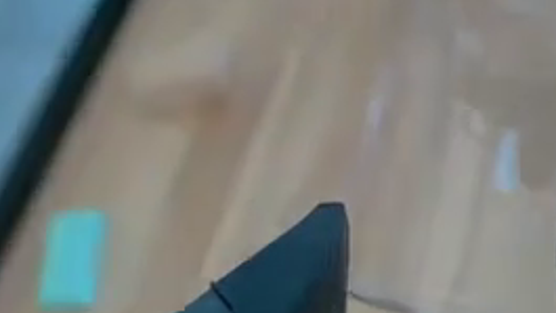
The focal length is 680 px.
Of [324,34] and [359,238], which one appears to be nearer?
[359,238]

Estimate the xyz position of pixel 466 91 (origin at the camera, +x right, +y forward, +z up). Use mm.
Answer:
(126, 440, 43)

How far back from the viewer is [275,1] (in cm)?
53.4

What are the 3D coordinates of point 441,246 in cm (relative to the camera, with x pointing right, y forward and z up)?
(9.8, 39.7, -5.4)

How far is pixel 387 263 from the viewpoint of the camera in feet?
1.326

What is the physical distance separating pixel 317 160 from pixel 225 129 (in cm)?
7.6

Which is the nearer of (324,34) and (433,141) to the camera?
(433,141)

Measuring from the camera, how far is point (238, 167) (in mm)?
471

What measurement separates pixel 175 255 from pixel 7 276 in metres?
0.119

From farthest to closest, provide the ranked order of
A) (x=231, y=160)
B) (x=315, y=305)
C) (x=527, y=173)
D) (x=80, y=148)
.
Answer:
(x=80, y=148) → (x=231, y=160) → (x=527, y=173) → (x=315, y=305)

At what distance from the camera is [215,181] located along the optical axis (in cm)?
47.2

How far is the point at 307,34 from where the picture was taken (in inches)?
19.96

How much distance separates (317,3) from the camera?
20.43 inches

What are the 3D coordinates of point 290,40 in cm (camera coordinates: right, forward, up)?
(1.1, 51.0, 8.6)

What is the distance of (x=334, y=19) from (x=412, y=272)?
206 millimetres

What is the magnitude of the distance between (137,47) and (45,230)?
0.508 ft

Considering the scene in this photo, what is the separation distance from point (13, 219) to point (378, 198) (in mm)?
256

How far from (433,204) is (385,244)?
3.8 centimetres

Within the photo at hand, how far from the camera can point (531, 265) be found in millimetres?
373

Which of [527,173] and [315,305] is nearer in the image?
[315,305]

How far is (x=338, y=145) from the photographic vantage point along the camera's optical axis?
0.453 m

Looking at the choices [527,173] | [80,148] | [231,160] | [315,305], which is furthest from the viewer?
[80,148]

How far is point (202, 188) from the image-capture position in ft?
1.553
